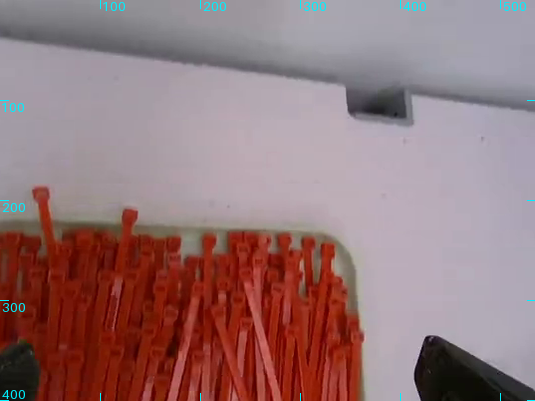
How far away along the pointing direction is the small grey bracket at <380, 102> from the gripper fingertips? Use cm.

The gripper's remaining advance to be level with the small grey bracket at <380, 102> is 31.7 centimeters.

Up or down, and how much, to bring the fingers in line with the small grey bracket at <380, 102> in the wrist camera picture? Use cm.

On the wrist cam picture, the small grey bracket at <380, 102> is away from where the fingers aim, vertically, by 0.9 centimeters up.

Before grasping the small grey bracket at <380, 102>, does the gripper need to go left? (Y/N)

N

